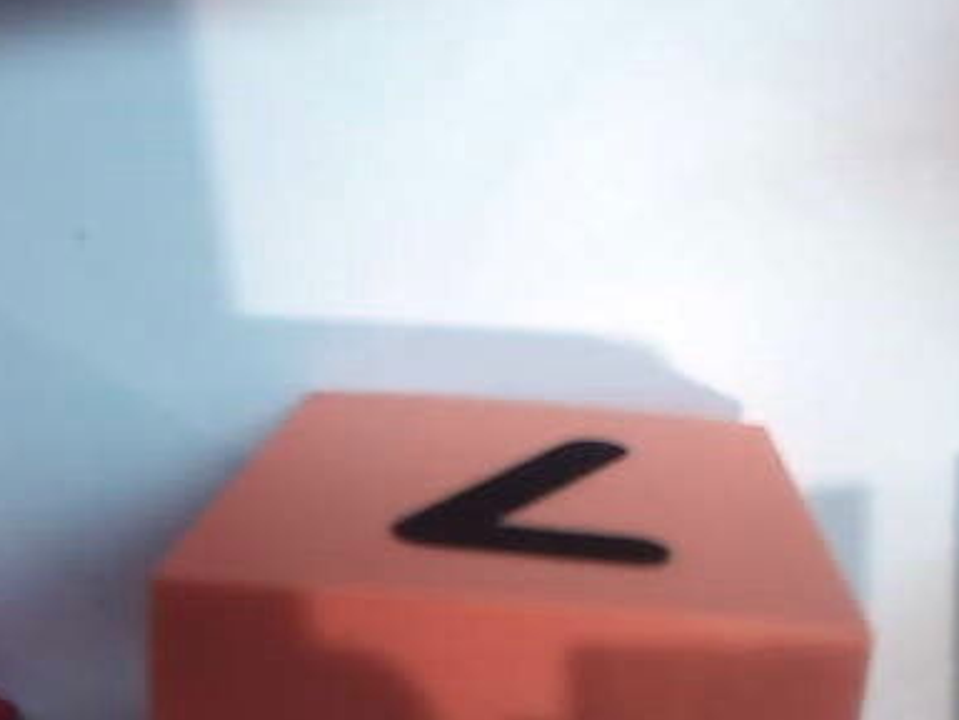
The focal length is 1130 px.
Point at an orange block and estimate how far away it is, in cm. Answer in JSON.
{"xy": [510, 668], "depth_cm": 7.4}
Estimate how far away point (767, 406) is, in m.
0.131
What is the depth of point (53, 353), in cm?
11.7
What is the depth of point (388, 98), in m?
0.115
